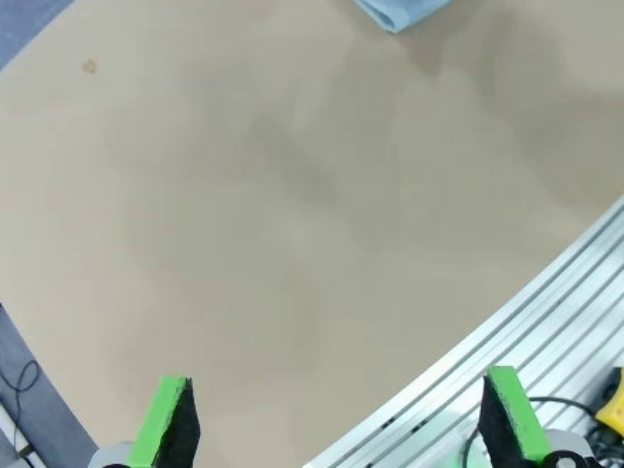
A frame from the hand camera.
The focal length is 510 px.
The point at 602,375 lies at roughly 23.9 inches from the camera.
The range from the camera to the point at 393,389 is 19.3 inches.
From the camera's viewpoint, the farther of the point at 548,326 and the point at 265,312 is the point at 548,326.
Relative to the camera, the point at 290,6 sits at a depth of 21.0 inches.
